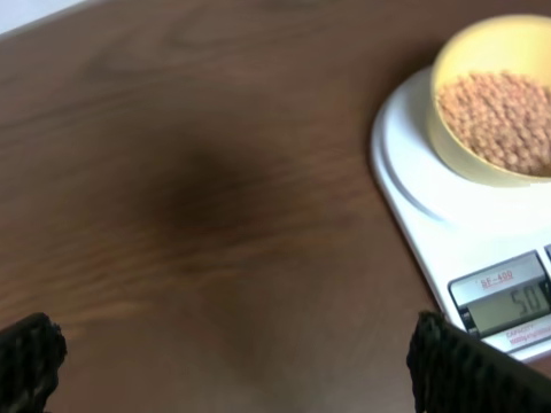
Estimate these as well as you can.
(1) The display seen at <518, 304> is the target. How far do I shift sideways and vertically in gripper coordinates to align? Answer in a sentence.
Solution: In the gripper's frame, pointing the fingers straight at the display seen at <518, 304> calls for a shift of 189 mm to the right and 96 mm down.
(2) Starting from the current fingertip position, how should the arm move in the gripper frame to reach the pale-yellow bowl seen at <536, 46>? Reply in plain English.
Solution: To get to the pale-yellow bowl: 202 mm to the right, 60 mm up and 202 mm forward.
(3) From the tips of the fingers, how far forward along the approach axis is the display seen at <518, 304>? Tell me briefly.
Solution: Around 124 mm forward.
